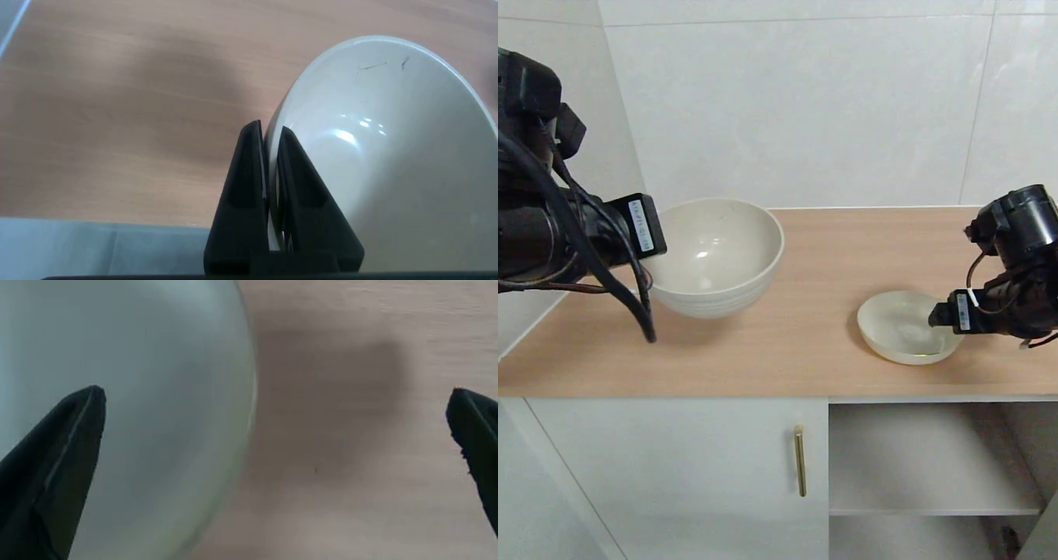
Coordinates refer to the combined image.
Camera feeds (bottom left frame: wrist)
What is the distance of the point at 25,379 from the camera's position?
15.8 centimetres

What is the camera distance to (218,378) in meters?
0.150

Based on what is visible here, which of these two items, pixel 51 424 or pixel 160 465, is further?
pixel 160 465

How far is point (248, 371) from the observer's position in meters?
0.143

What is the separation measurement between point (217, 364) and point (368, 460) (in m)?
0.061

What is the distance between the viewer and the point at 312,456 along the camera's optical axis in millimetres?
158

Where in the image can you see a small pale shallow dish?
(10, 383)

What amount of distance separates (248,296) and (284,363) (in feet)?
0.090

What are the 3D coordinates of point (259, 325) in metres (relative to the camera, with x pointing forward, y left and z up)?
(0.160, -0.004, 0.033)

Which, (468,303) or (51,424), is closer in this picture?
(51,424)

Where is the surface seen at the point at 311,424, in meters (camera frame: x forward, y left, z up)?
(0.158, -0.022, -0.002)

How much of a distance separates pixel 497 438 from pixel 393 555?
0.235 feet

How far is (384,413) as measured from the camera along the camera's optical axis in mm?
158

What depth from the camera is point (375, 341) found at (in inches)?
6.26

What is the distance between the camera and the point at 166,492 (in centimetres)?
15.1

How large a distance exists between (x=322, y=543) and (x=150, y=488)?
2.42 inches

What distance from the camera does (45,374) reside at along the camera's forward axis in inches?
6.22
